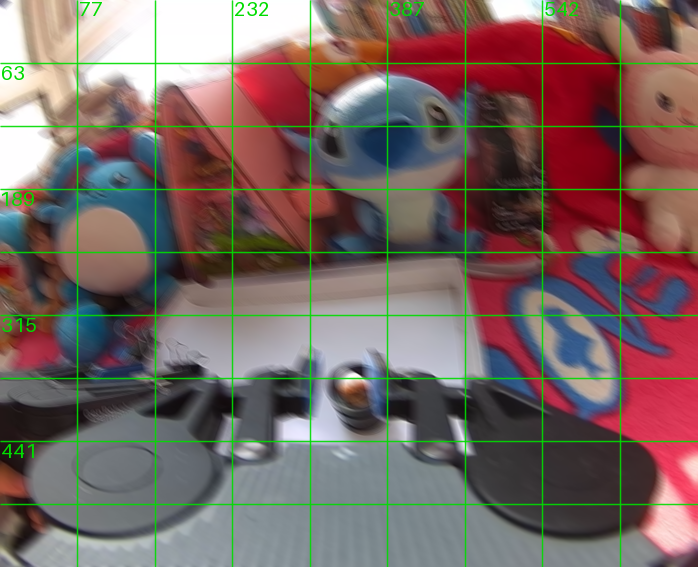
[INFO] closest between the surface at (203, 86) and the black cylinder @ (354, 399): The black cylinder @ (354, 399).
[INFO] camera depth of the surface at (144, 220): 33 cm.
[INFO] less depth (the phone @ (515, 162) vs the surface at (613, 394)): The surface at (613, 394).
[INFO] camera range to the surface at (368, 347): 25 cm.
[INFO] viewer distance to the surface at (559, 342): 21 cm.
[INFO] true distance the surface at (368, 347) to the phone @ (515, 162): 26 cm.
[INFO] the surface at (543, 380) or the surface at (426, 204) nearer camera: The surface at (543, 380).
